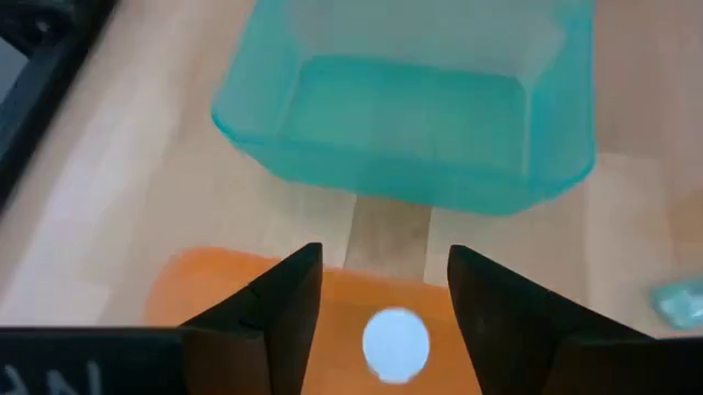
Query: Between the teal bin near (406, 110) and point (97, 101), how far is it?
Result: 9.6 in
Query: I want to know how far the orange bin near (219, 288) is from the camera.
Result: 6.7 in
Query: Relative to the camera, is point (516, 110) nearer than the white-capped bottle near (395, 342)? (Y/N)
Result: N
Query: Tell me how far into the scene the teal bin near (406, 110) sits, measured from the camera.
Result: 10.0 in
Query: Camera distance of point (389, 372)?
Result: 5.4 in
